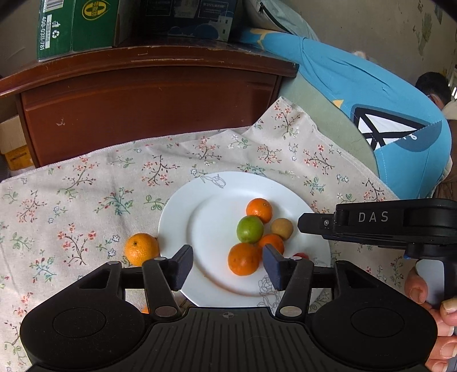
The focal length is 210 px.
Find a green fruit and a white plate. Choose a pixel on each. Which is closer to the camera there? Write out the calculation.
Green fruit: pixel (250, 229), depth ≈ 22.1 cm
White plate: pixel (202, 215), depth ≈ 25.1 cm
Compare the depths: 22.1 < 25.1
Closer: green fruit
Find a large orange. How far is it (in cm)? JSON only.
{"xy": [243, 259], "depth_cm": 19.7}
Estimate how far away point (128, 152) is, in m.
0.30
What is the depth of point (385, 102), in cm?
20.9
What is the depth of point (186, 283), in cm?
18.2
